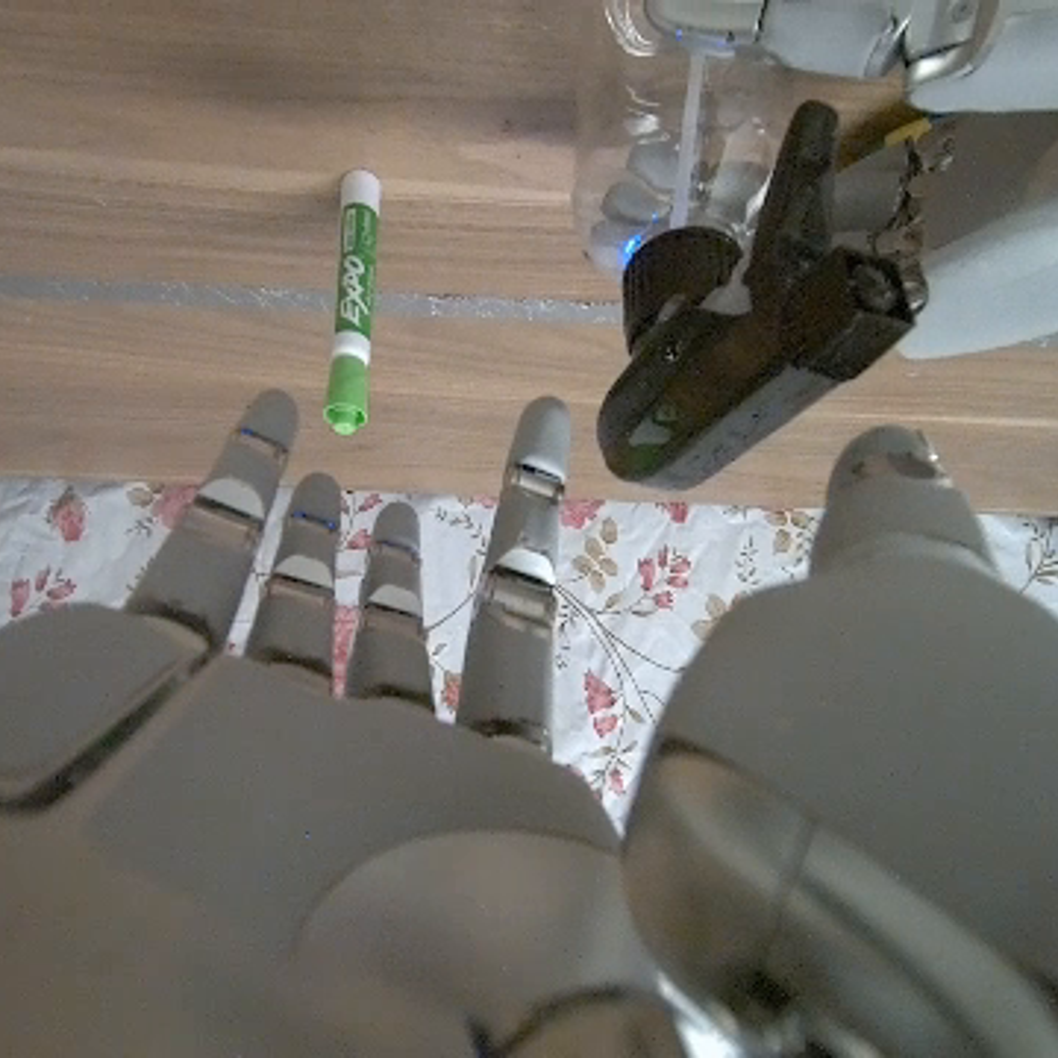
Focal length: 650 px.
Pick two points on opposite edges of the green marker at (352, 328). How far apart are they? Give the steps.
Actual size ≈ 12.1 cm
Edge pixels: (344, 433), (364, 173)
Size in the image = √((364 - 344)² + (433 - 173)²) = 261 px
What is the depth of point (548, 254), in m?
0.35
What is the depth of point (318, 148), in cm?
29.2
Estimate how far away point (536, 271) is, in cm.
36.2
